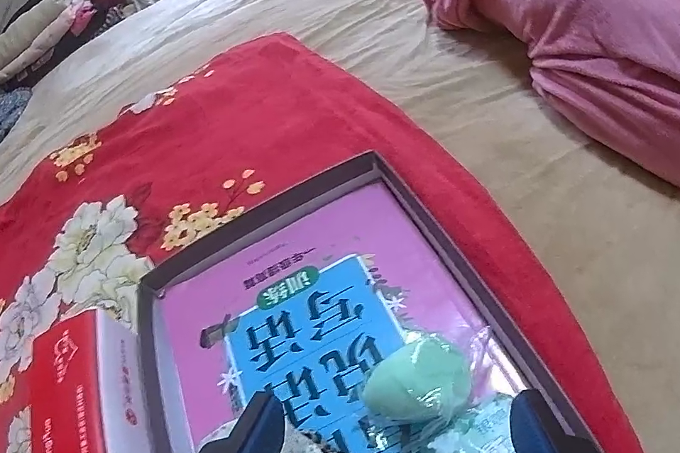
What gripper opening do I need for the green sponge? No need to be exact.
~2 inches.
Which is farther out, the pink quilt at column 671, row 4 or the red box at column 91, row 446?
The pink quilt.
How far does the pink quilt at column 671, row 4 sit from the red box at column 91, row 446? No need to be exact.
~20 inches.
